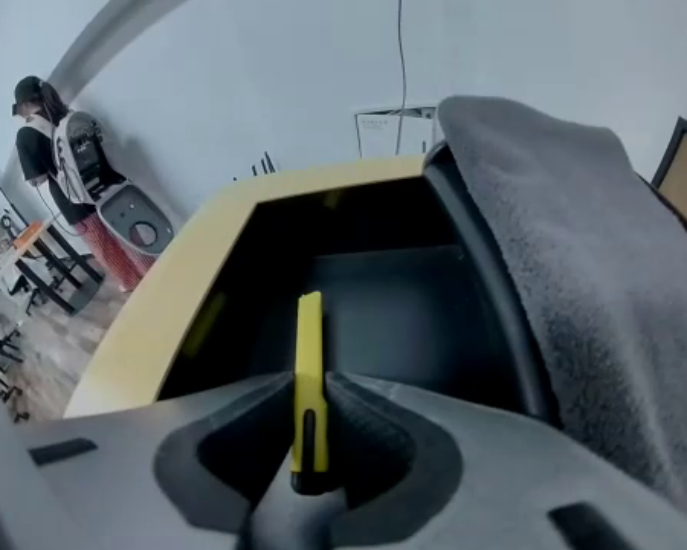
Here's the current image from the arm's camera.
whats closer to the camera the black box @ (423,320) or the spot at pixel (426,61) the black box @ (423,320)
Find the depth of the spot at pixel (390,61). approximately 56.7 centimeters
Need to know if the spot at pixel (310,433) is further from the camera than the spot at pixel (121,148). no
